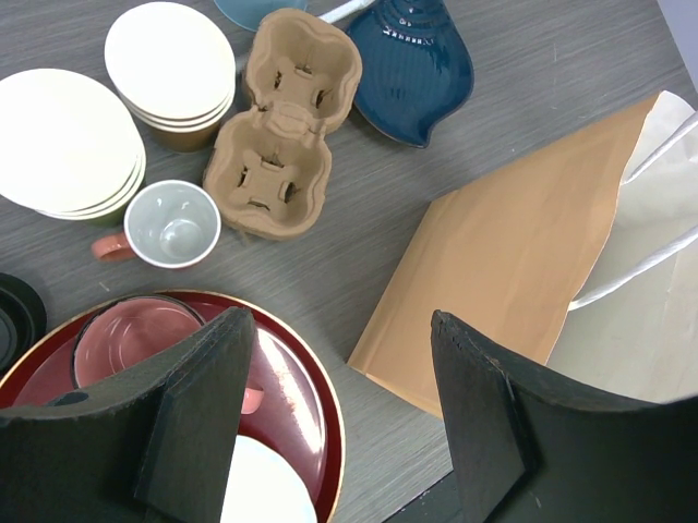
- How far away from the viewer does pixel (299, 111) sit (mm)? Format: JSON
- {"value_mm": 390}
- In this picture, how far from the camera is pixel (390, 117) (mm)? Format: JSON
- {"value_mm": 464}
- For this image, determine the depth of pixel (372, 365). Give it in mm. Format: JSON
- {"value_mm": 387}
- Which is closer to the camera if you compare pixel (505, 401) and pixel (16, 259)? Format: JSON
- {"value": "pixel (505, 401)"}
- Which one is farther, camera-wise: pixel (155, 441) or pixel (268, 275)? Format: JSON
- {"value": "pixel (268, 275)"}
